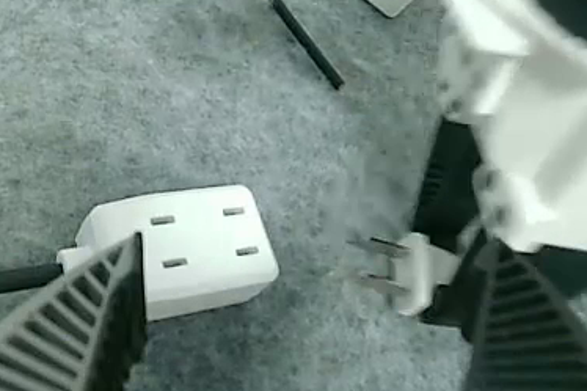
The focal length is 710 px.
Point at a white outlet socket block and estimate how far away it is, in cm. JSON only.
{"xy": [207, 248], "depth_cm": 18.5}
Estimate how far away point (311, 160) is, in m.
0.240
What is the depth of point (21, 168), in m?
0.198
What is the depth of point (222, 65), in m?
0.248
